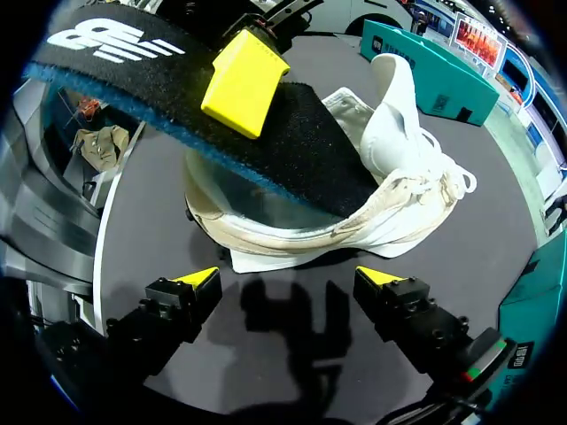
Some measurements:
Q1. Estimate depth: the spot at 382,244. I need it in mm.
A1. 151 millimetres.

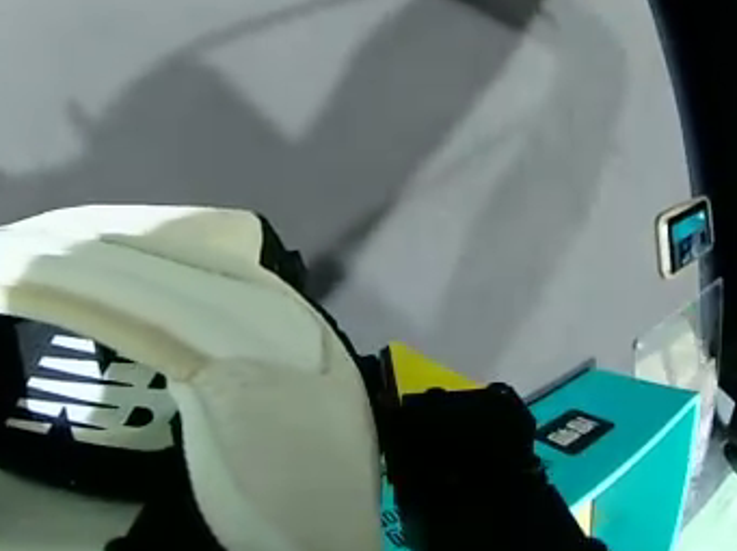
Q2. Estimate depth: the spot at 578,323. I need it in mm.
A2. 442 millimetres.

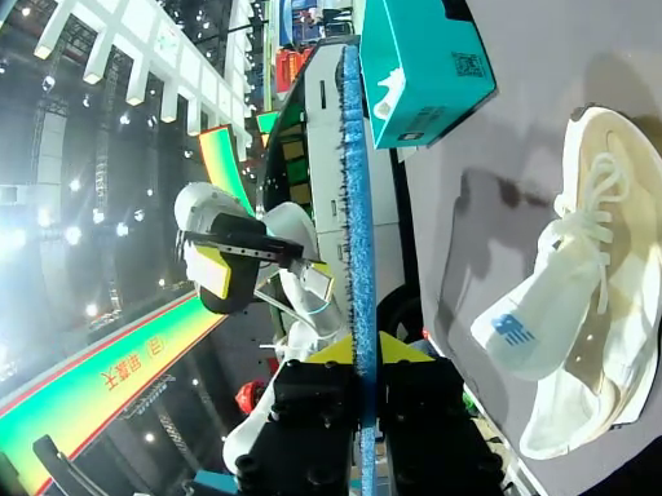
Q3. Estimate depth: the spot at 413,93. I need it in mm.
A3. 320 millimetres.

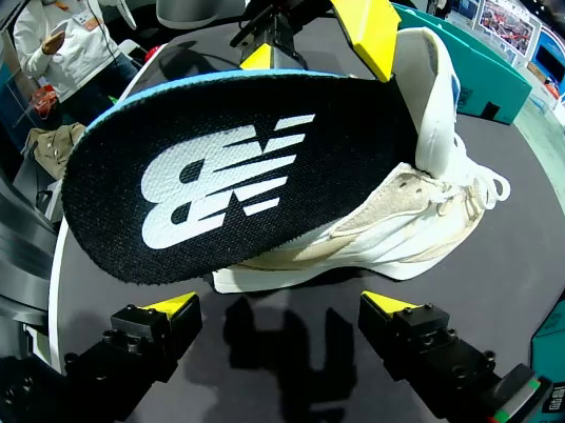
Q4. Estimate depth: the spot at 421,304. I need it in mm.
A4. 158 millimetres.

